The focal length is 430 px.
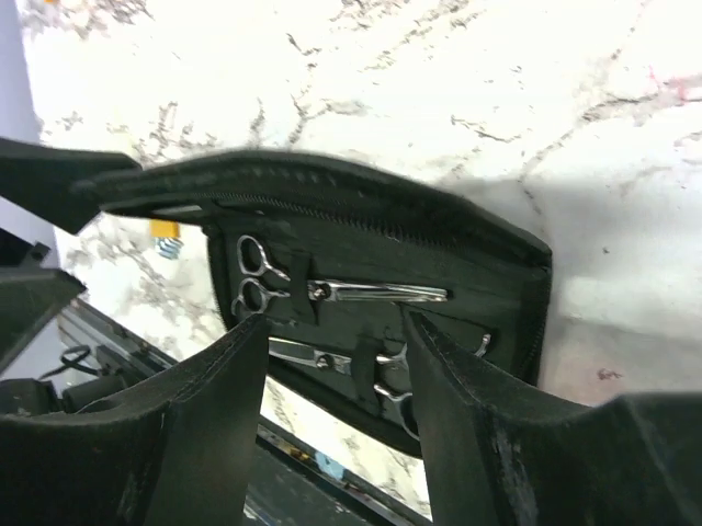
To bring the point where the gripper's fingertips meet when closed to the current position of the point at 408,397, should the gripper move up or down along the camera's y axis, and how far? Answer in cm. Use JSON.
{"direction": "down", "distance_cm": 4.3}

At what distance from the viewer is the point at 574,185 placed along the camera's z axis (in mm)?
147

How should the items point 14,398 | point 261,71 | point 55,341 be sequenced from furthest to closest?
point 55,341
point 14,398
point 261,71

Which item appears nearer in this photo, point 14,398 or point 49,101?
point 14,398

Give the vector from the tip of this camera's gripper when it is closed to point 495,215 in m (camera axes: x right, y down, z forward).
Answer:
(0.058, -0.038, 0.008)

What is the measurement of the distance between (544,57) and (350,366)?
16.2 cm

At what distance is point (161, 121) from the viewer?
335 millimetres

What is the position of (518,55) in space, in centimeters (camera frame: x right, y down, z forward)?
(5.8, -7.5, 15.1)

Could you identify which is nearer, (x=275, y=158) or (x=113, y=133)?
(x=275, y=158)

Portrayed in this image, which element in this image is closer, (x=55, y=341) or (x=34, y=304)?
(x=34, y=304)

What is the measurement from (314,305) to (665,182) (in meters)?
0.167

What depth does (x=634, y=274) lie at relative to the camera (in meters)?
0.139

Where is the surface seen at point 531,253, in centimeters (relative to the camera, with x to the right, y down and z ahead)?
(6.2, -0.4, 14.9)

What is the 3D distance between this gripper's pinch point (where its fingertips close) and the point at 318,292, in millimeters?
83

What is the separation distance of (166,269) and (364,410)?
23.8 centimetres

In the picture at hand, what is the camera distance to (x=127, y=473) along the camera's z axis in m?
0.055

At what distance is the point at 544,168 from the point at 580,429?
13.2 centimetres

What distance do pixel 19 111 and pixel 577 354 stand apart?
73.8cm

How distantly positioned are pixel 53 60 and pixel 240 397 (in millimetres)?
553

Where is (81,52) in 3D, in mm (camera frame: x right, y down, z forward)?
(-268, -210, 419)

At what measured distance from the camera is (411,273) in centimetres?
19.2

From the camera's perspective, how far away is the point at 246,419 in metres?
0.111

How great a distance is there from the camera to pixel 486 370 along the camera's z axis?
0.090 m

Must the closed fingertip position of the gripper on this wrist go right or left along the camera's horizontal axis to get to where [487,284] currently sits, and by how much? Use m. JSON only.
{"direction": "right", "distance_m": 0.058}

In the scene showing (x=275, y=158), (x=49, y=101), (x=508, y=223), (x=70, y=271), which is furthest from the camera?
(x=70, y=271)

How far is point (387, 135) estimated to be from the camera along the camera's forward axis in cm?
19.5

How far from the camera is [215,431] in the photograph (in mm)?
88
